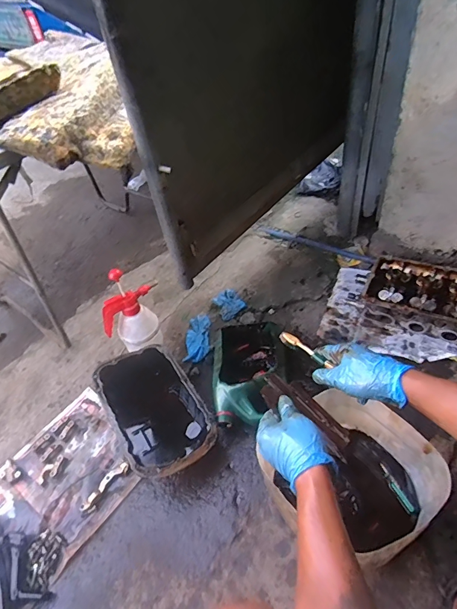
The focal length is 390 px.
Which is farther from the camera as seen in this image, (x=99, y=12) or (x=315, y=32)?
(x=315, y=32)

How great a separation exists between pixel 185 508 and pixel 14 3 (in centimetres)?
198.9

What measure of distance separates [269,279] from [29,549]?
0.99 metres

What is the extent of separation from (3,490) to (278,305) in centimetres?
91.1

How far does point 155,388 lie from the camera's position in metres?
1.03

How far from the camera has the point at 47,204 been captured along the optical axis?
1.89m

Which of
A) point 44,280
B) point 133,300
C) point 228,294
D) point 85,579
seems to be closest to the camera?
point 85,579

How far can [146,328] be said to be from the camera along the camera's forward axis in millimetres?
1072

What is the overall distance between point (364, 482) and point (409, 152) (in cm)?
83.7

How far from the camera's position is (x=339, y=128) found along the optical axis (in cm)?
121.1

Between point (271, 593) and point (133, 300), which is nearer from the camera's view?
point (271, 593)

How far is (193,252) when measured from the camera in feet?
3.40

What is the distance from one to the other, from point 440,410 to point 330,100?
1.02 m

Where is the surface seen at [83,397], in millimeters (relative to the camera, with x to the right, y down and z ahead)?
(-410, 264, 1112)

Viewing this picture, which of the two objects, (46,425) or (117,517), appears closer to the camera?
(117,517)

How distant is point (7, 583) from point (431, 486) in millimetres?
884

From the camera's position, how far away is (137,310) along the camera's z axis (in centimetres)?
104.1

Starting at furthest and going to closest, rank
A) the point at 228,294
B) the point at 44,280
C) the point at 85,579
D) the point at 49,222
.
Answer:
the point at 49,222
the point at 44,280
the point at 228,294
the point at 85,579

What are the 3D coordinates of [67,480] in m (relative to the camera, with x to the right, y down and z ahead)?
(-0.395, 0.432, 0.962)

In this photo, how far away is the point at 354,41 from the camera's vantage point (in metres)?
1.05

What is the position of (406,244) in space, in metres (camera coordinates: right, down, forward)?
(0.555, -0.187, 1.224)

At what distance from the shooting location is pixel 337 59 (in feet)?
3.63

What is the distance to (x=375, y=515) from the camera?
0.80 metres
